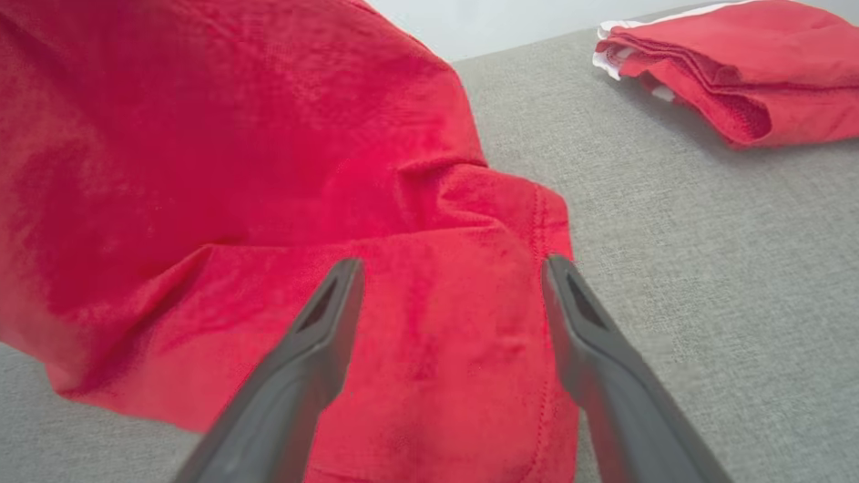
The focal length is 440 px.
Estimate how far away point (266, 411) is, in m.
0.069
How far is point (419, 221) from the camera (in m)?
0.223
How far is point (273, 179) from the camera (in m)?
0.230
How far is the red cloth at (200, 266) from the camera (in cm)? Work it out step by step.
Real size ≈ 22.9 cm
Edge pixels: (104, 406), (375, 13)
Apparent size = sqrt((375 - 104)^2 + (406 - 13)^2) = 477 px
Depth = focal length * real size / apparent size = 440 * 22.9 / 477 = 21.1 cm
